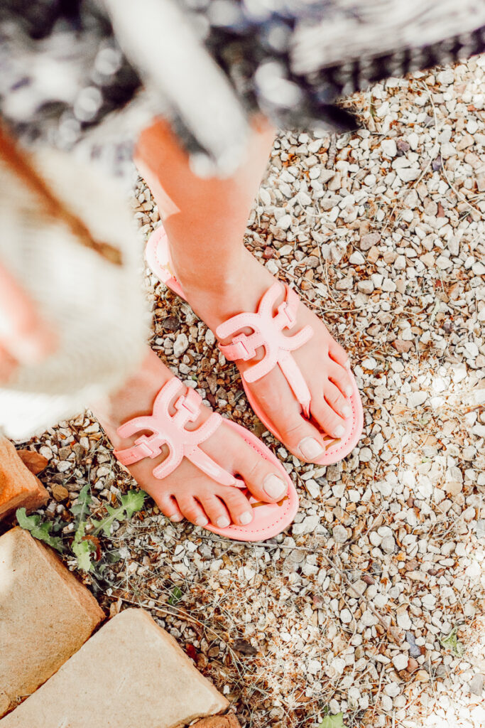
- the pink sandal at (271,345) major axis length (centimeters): 23.5
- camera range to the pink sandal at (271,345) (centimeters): 56.2
